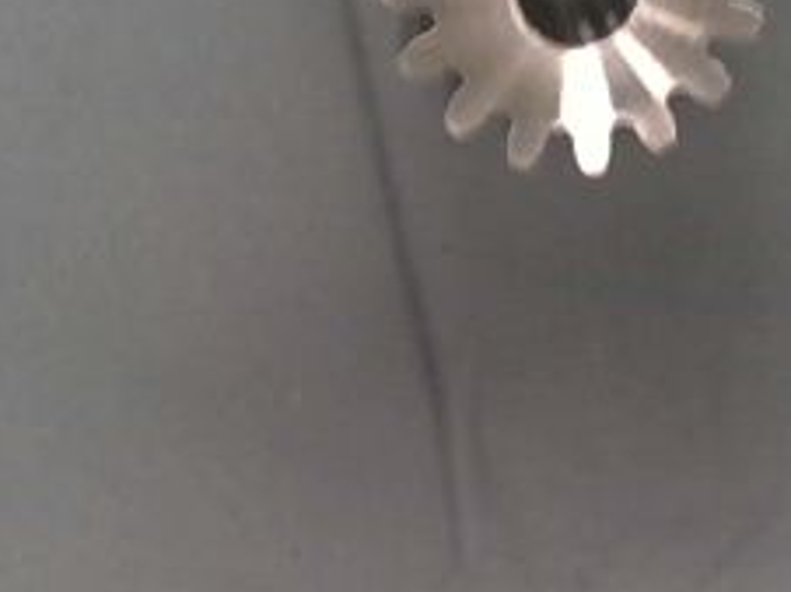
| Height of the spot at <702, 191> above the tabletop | 0.0 centimetres. |
